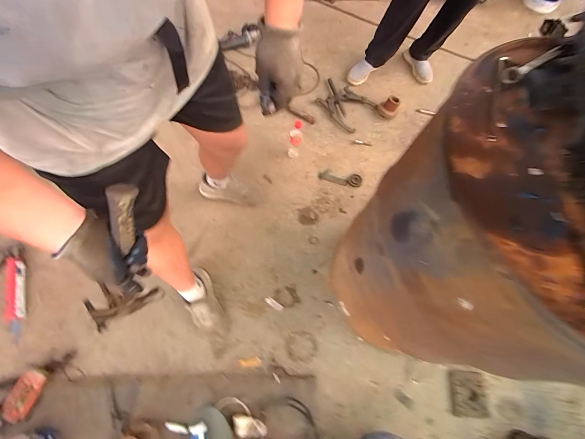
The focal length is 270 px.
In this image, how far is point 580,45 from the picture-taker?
29.7 centimetres

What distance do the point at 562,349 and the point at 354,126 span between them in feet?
4.518

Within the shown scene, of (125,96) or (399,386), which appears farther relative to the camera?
(399,386)

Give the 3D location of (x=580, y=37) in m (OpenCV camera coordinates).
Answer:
(0.317, -0.200, 0.298)

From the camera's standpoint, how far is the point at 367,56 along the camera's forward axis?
1.582 m

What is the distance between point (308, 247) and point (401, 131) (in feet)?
2.821

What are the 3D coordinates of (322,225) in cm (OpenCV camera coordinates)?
(14.4, 2.9, 128.9)

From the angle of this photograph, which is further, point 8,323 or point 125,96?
point 8,323

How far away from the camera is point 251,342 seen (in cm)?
109.1

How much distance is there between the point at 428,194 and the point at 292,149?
1083mm

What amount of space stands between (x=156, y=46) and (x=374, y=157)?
1.253 m

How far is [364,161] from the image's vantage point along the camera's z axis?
1482mm

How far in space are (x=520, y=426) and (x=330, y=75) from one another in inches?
73.46

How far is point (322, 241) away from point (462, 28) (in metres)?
1.849

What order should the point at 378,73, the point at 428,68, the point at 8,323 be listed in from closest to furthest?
the point at 8,323 → the point at 428,68 → the point at 378,73

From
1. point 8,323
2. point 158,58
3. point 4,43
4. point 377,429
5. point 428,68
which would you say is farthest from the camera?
point 428,68

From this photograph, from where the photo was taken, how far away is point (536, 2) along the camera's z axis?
74.37 inches

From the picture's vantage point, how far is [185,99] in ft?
1.837

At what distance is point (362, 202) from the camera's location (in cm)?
132.6

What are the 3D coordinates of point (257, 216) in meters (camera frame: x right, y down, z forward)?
(-0.167, -0.016, 1.275)

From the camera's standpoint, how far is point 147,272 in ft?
1.688

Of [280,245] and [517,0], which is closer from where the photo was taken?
[280,245]

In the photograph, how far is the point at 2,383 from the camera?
1047 mm
